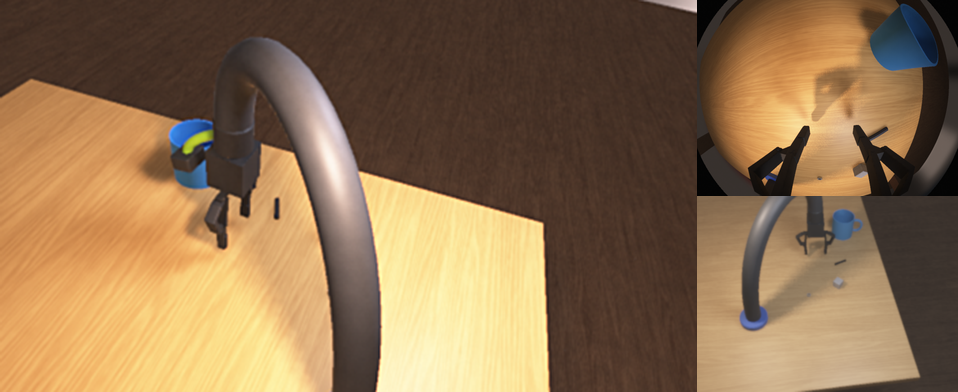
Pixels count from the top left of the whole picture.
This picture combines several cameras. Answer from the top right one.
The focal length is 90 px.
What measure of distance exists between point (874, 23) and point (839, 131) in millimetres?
223

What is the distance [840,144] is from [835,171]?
0.329 ft

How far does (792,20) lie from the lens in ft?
0.369

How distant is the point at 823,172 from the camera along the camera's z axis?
0.554 ft

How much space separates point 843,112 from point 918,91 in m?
0.206

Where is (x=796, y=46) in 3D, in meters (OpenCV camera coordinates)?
(-0.052, -0.088, 0.123)

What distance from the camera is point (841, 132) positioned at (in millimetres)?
146

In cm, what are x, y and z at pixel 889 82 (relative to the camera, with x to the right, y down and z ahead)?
(11.4, -2.8, 13.1)

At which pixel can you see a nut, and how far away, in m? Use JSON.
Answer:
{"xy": [820, 178], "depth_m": 0.166}

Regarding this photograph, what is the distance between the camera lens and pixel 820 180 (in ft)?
0.584

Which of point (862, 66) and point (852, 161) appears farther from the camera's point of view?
point (852, 161)

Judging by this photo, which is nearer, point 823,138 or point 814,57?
point 814,57

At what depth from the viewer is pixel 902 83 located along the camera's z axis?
0.130 meters

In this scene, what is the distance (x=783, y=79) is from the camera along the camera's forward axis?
13.2cm

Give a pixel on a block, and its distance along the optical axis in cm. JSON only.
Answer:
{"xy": [860, 170], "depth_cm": 14.3}

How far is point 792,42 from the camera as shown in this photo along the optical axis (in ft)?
0.398

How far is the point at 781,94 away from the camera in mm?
136

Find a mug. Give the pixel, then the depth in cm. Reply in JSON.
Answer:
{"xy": [898, 46], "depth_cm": 6.4}

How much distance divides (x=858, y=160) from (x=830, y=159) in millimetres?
68
